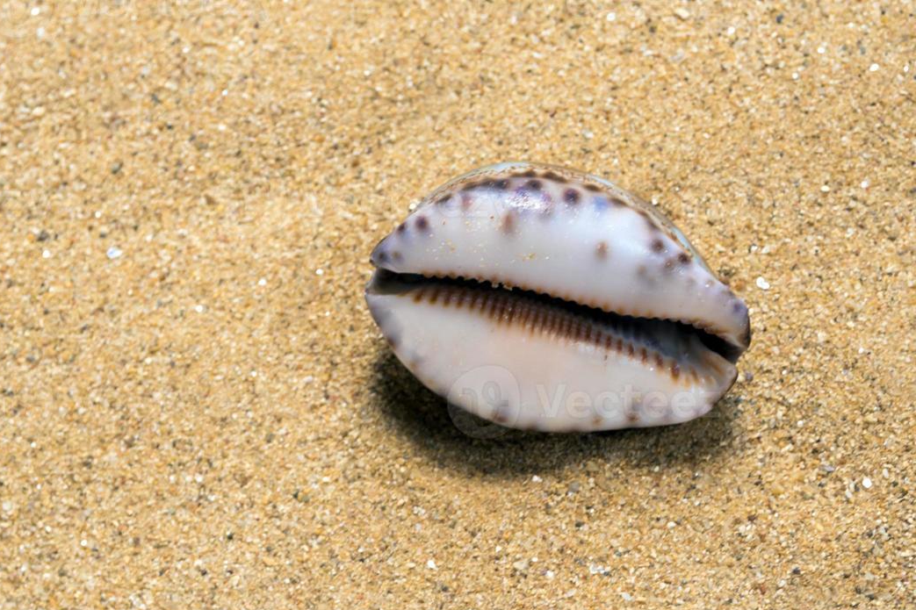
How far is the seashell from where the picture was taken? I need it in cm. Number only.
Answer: 33.0
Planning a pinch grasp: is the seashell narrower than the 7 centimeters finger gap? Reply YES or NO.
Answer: YES.
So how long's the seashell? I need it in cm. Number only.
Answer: 7.2
